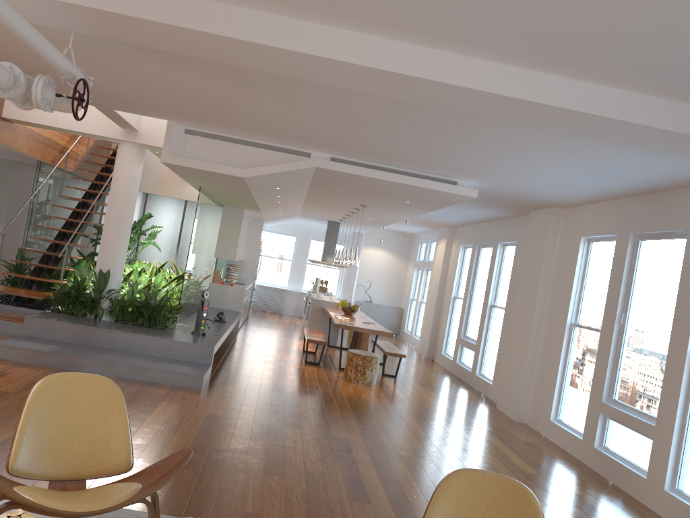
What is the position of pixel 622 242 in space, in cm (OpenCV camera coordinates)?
(278, -17, 600)

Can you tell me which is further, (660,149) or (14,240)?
(14,240)

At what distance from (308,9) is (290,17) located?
0.57ft

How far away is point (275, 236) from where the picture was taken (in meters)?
16.4

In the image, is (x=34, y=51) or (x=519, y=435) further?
(x=519, y=435)

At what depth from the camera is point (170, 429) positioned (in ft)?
15.6

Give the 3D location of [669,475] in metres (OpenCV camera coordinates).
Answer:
(2.60, 1.73, 4.78)

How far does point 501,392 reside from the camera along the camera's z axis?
8023 mm

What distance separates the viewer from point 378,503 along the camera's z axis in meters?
3.99

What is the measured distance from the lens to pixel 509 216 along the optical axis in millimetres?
8971

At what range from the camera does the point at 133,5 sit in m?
3.17

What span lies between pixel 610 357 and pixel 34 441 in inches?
200

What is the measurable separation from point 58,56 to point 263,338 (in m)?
7.77

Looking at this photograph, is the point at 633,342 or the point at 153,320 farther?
the point at 153,320

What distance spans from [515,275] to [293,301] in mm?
8673

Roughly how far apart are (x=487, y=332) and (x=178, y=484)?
662 cm

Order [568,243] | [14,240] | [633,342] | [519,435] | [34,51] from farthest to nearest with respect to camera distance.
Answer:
[14,240] > [568,243] > [519,435] > [633,342] > [34,51]

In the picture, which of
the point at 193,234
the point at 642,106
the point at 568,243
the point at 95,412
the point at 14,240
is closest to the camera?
the point at 95,412

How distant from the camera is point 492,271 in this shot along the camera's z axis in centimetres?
954

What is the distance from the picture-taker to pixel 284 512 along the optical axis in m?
3.59

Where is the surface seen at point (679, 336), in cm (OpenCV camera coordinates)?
(275, 64, 491)

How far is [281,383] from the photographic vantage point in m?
7.23

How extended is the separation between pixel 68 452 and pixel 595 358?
5.20 metres
